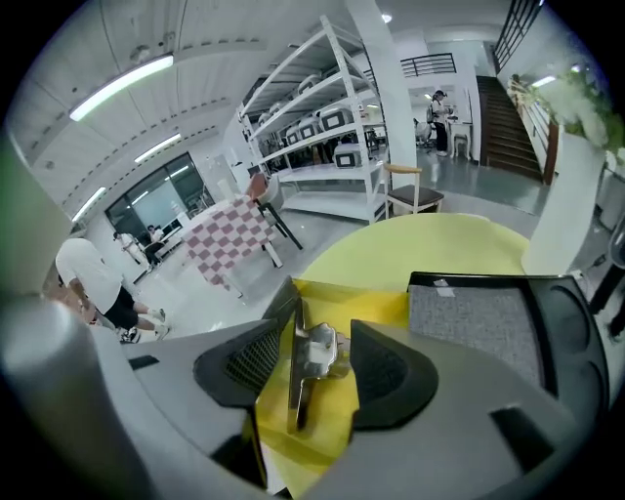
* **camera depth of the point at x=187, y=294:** 1709 mm.
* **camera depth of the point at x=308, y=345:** 170 mm.
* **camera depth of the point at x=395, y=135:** 1122 mm.
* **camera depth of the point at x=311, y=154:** 4098 mm.
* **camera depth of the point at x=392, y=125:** 1069 mm.
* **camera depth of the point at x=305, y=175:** 1827 mm.
